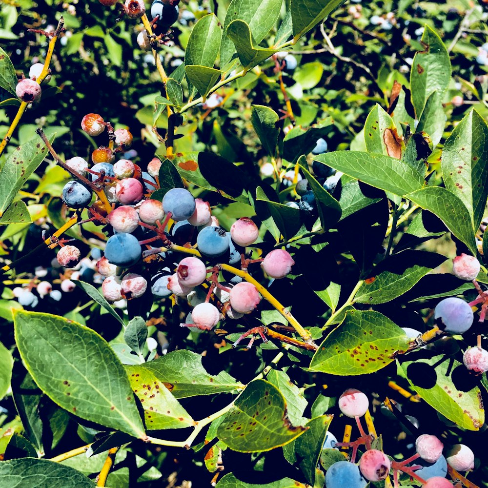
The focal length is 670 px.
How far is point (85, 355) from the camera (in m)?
0.216
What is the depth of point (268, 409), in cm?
22.2
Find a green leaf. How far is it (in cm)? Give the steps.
Position in the image: (77, 370)
Opposite edges: (15, 312), (144, 434)
Apparent span = √((144 − 15)² + (434 − 312)²) = 178 px
True span ≈ 5.7 cm
Distance from the camera = focal length × true span ÷ apparent span = 670 × 5.7 ÷ 178 = 21.5 cm
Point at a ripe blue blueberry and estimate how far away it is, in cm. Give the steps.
Position in the image: (454, 315)
Opposite edges: (437, 305), (471, 325)
Apparent span = √((471 − 437)² + (325 − 305)²) = 39 px
True span ≈ 1.3 cm
Distance from the camera = focal length × true span ÷ apparent span = 670 × 1.3 ÷ 39 = 22.3 cm
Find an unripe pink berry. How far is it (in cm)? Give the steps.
Position in the image: (277, 263)
Opposite edges: (264, 270), (291, 256)
Apparent span = √((291 − 264)² + (270 − 256)²) = 30 px
True span ≈ 1.1 cm
Distance from the camera = focal length × true span ÷ apparent span = 670 × 1.1 ÷ 30 = 24.6 cm
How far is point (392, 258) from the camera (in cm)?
25.4
